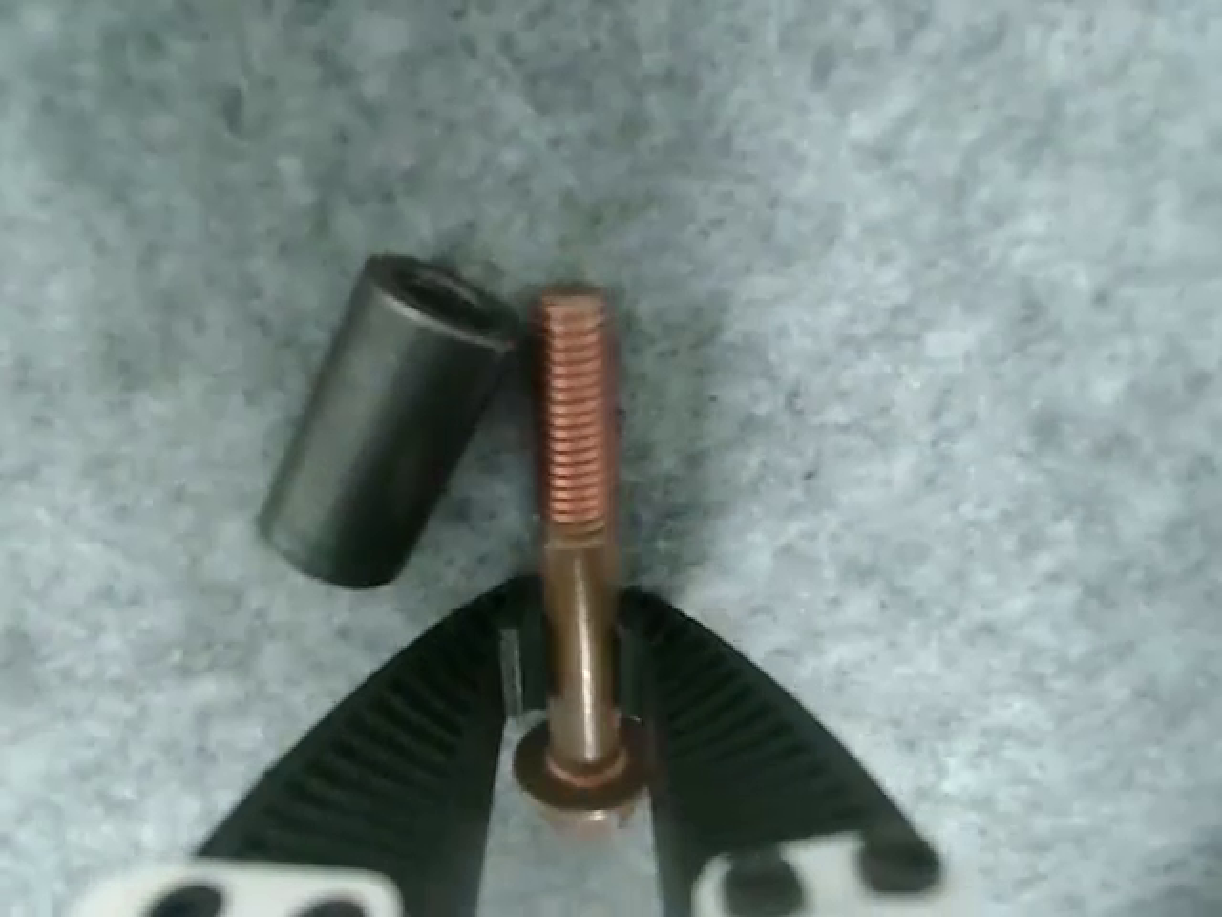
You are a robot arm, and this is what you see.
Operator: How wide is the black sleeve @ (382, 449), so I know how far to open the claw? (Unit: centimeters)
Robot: 2.0
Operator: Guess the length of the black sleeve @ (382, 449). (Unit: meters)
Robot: 0.046
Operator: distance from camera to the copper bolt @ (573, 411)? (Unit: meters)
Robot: 0.113
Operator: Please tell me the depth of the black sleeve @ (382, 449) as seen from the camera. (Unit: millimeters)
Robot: 111
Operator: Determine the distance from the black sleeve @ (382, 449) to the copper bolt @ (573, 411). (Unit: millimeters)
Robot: 25
